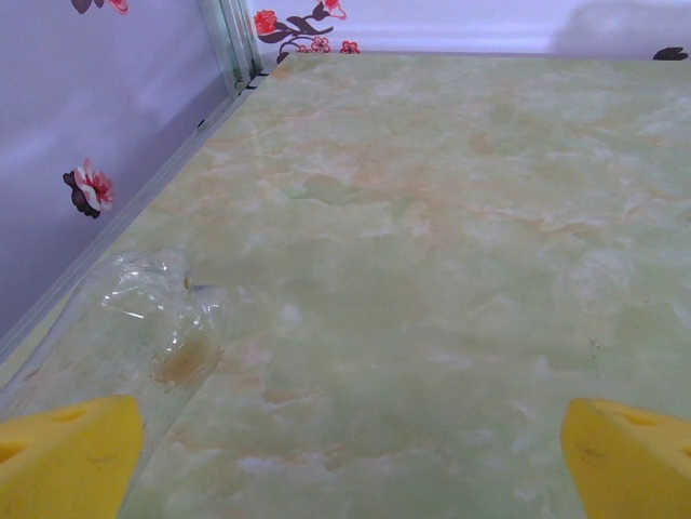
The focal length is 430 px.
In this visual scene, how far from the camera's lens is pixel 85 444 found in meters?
0.07

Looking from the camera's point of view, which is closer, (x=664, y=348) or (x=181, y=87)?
(x=664, y=348)

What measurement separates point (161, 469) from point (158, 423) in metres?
0.02

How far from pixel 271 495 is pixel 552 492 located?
9.9 cm

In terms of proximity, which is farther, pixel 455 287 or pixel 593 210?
pixel 593 210

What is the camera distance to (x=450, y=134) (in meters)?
0.30

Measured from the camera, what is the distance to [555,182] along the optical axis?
0.842 ft

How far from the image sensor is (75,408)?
3.22 inches

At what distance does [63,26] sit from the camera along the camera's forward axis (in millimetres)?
287

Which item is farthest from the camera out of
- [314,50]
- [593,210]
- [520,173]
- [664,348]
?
[314,50]

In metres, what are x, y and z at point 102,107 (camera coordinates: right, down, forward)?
(-0.188, -0.117, 0.324)

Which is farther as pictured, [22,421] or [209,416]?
[209,416]

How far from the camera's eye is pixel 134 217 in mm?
281

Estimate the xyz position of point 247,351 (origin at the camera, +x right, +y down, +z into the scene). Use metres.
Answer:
(-0.046, 0.043, 0.198)

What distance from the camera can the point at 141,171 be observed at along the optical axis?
1.209 ft

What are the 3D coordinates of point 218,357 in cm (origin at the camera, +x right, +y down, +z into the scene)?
(-5.9, 4.6, 19.8)

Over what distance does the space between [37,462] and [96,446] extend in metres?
0.02

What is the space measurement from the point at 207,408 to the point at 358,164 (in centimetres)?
18.2

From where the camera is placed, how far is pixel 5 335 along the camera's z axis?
0.870 feet

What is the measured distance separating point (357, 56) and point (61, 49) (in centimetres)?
24.9

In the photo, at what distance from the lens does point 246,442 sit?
0.17m

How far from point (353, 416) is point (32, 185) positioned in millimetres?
267

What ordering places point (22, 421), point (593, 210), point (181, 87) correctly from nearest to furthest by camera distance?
point (22, 421) < point (593, 210) < point (181, 87)
